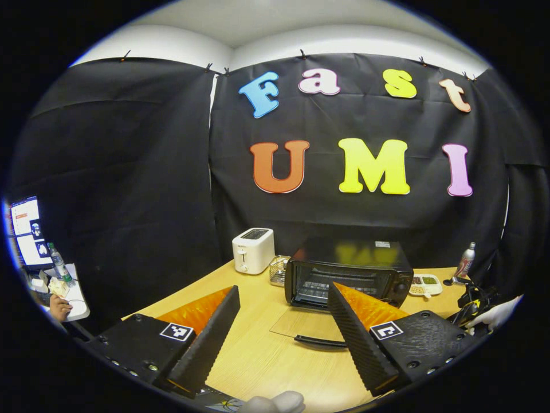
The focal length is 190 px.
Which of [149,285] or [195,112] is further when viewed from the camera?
[195,112]

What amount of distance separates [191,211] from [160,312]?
21.94 inches

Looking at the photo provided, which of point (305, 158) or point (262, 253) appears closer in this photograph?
point (262, 253)

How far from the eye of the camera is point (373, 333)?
0.189 feet

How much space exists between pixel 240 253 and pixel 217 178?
0.510 m

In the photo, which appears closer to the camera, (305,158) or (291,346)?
(291,346)

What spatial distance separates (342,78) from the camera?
69.7 centimetres

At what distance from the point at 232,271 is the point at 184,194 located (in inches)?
17.80

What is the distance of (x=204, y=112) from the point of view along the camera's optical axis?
81.5 cm

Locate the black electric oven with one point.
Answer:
(347, 275)

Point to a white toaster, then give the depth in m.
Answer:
(252, 249), 0.616 m

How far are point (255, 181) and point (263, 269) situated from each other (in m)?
0.477

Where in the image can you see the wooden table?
(264,355)

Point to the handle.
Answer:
(321,342)

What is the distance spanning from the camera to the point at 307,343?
0.295 metres

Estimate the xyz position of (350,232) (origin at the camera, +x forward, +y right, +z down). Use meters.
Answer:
(0.736, 0.327, 0.125)

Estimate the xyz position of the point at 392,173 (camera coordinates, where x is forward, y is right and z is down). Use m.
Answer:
(0.670, 0.511, -0.168)

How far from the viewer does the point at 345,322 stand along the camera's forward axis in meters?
0.089

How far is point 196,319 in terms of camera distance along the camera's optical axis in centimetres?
8.4

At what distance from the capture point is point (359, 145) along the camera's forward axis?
0.726m

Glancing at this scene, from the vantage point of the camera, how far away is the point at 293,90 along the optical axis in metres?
0.792

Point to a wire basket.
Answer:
(278, 269)
